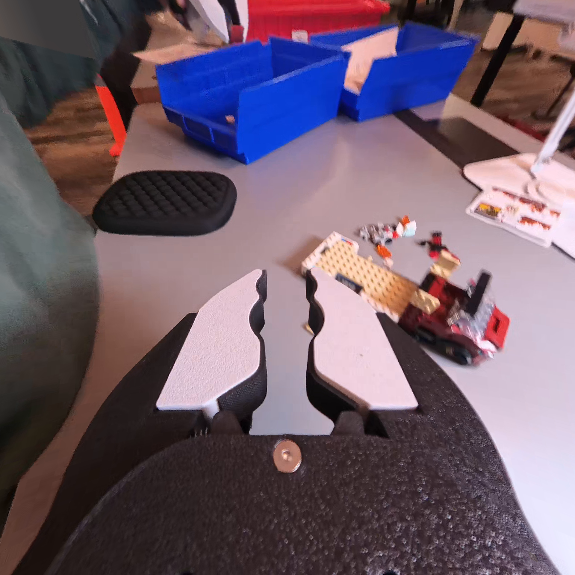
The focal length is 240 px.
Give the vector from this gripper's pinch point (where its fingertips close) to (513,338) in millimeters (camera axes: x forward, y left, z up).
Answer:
(82, -212, -56)

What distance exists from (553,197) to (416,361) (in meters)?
0.439

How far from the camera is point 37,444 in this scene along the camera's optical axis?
0.175 m

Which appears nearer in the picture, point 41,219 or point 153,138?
point 41,219

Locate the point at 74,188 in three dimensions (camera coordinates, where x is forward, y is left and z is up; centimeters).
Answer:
(169.9, 149.8, 69.7)

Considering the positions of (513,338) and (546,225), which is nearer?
(513,338)

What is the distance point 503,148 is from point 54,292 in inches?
26.99

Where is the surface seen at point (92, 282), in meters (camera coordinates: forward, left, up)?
(0.264, 0.213, 0.006)

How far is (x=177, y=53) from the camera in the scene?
0.742 meters

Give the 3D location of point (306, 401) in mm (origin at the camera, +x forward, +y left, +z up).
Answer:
(196, -15, -93)

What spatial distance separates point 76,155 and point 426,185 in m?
2.687

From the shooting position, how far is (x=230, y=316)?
0.092 m

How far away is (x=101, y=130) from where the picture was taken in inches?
88.71

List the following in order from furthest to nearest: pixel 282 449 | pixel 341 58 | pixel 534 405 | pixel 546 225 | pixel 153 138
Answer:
pixel 153 138 > pixel 341 58 > pixel 546 225 > pixel 534 405 > pixel 282 449

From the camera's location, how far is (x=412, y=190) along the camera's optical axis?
36.4 cm

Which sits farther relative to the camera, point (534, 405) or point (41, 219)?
point (41, 219)

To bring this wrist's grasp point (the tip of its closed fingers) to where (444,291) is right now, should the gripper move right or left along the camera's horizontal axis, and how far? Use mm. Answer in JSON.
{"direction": "right", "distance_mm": 144}

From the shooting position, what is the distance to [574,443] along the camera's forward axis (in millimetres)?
178

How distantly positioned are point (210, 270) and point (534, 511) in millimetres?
322

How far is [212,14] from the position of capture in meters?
0.264

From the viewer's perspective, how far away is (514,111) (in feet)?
7.870

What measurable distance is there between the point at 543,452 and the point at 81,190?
235.4cm

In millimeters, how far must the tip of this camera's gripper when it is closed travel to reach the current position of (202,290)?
148

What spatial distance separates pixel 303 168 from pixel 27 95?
0.368m

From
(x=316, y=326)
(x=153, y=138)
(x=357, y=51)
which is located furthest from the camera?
(x=357, y=51)

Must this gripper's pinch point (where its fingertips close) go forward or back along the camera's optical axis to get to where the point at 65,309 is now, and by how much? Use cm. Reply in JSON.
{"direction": "forward", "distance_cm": 7.6}

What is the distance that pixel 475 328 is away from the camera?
0.186 m
